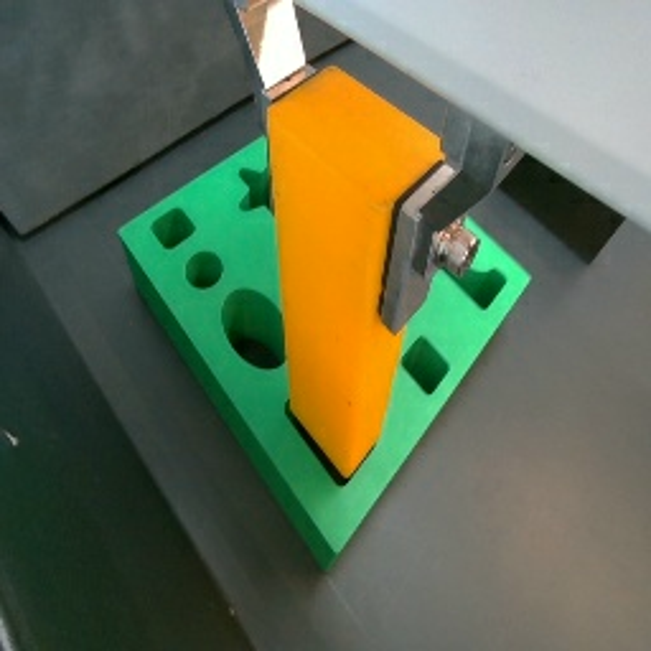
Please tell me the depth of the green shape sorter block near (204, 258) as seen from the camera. 30 cm
